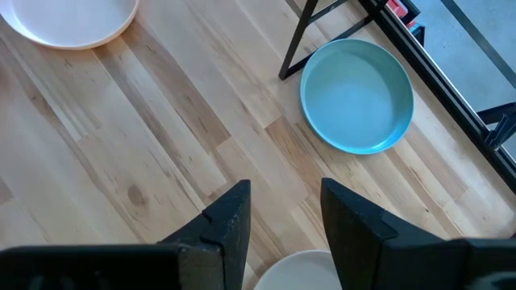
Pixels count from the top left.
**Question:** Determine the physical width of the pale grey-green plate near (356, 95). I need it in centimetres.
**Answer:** 18.5 cm

